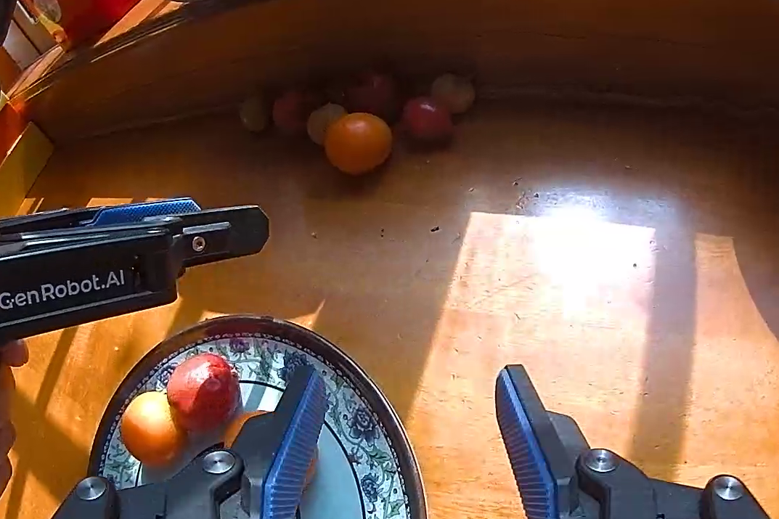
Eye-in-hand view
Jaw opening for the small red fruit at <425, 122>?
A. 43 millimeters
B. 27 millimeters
B.

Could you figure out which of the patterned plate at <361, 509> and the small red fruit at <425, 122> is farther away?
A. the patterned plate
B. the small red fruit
B.

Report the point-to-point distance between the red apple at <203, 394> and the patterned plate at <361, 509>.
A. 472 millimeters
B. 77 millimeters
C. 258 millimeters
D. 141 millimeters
B.

